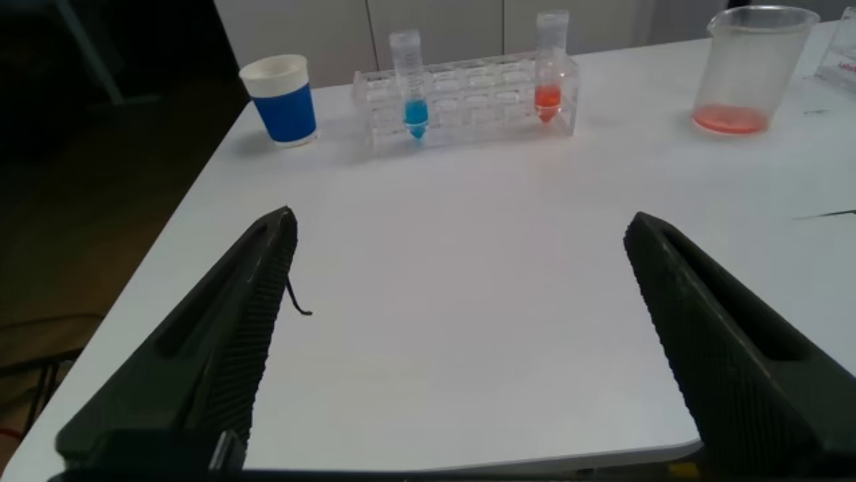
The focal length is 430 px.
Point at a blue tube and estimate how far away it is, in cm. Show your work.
Position in the image: (409, 94)
Edges: (403, 31), (422, 137)
Size in the image = √((422 − 403)² + (137 − 31)²) = 108 px
Actual size ≈ 11.1 cm
Depth = focal length × actual size ÷ size in the image = 430 × 11.1 ÷ 108 = 44.2 cm
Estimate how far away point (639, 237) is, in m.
0.11
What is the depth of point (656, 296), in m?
0.10
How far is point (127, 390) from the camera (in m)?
0.07
